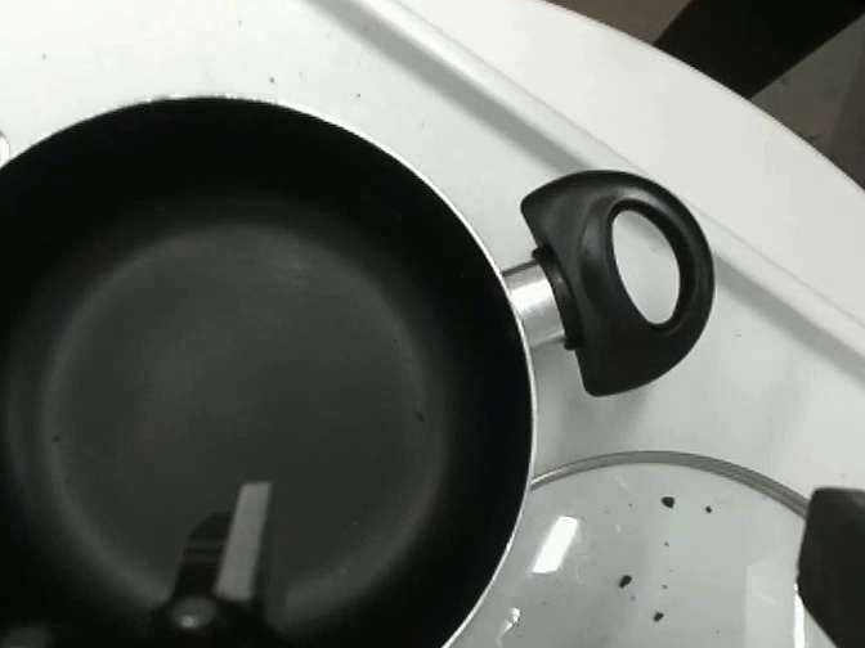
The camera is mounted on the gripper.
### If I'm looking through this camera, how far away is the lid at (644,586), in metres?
0.458 m

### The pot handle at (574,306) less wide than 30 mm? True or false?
false

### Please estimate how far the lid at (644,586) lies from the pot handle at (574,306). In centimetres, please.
16.9 cm

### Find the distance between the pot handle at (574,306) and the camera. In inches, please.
14.1 in

